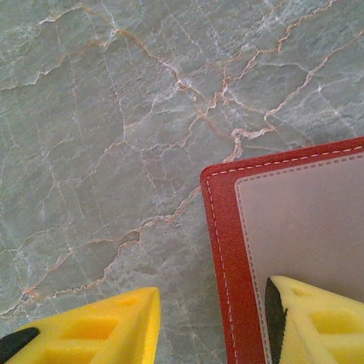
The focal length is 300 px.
Question: Distance between end-effector fingertips and the open wallet at (224, 249) in millimetres? Reply in plain English.
Answer: Something like 15mm.

